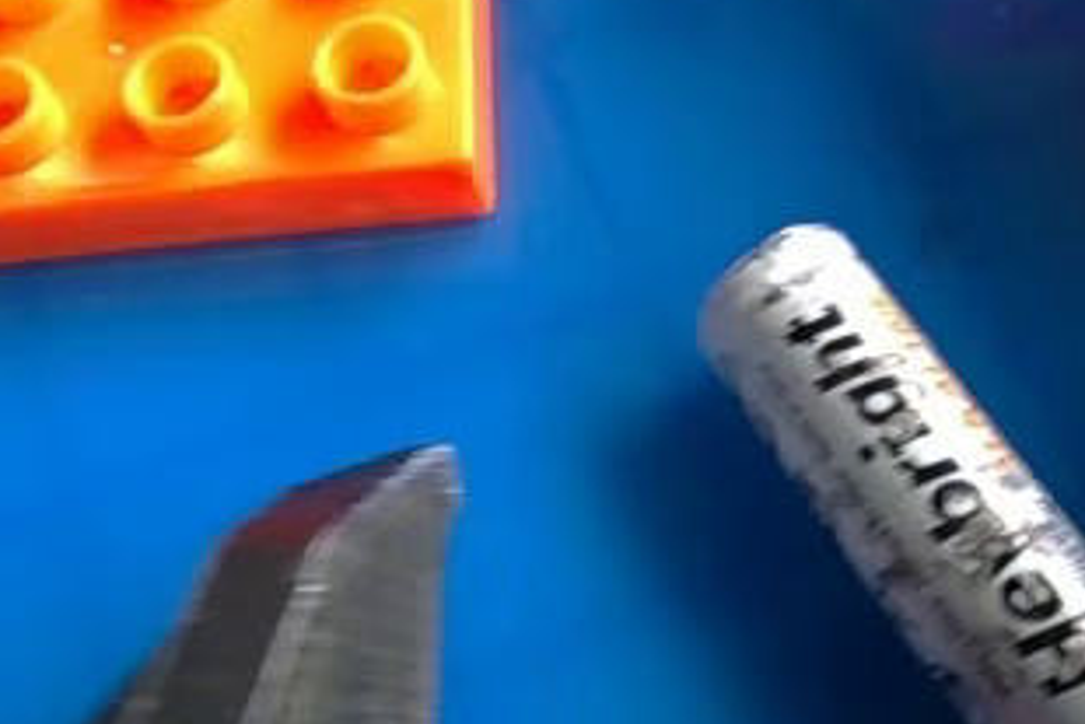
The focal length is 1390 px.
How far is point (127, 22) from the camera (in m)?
0.120
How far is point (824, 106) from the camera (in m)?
0.123
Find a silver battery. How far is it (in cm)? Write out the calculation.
Position in the image: (960, 540)
Edges: (877, 597), (1037, 483)
Span in pixels = √((1037 - 877)² + (597 - 483)²) = 196 px
Real span ≈ 1.3 cm
Distance = focal length × real span / span in pixels = 1390 × 1.3 / 196 = 9.2 cm
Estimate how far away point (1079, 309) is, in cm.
11.3
